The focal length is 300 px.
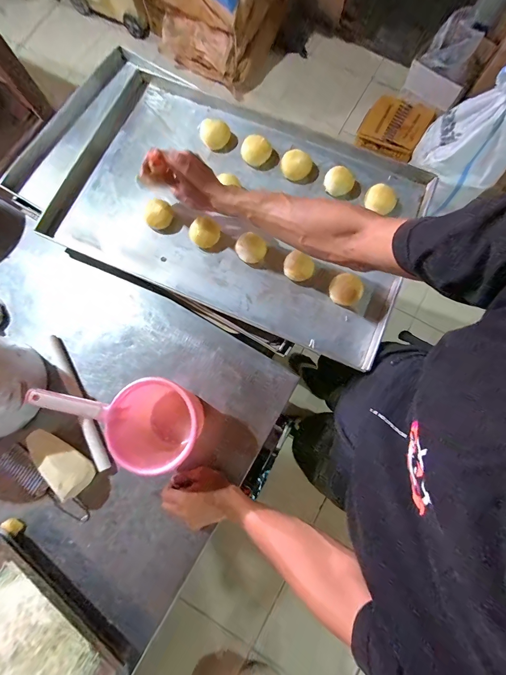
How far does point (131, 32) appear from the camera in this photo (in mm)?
1899

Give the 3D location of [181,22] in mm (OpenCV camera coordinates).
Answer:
(-388, -1715, 1630)

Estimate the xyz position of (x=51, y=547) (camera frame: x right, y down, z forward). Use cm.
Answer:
(-36.7, 38.2, 54.5)

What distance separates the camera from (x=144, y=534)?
0.560 m

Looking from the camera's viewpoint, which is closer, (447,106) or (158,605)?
(158,605)

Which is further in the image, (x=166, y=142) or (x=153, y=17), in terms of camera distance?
(x=153, y=17)

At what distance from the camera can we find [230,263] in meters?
0.624

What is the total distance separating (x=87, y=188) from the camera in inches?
25.22

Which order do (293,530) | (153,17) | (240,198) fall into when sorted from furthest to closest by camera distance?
1. (153,17)
2. (240,198)
3. (293,530)

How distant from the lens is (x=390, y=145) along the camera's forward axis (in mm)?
1396

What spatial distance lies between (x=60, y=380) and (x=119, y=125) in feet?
1.926

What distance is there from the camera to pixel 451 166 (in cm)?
122.2

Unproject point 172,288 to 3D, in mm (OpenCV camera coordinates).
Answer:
(-159, -98, 592)

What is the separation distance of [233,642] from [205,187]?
1.743m

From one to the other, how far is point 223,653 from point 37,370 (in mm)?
1501

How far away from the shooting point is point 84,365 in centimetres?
61.3

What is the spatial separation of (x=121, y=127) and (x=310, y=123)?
6.292ft

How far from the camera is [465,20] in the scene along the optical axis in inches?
46.10

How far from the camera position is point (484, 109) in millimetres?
1073

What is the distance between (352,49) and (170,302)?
235.6 centimetres

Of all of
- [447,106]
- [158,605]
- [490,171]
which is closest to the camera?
[158,605]

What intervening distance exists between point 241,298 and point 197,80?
196.4cm
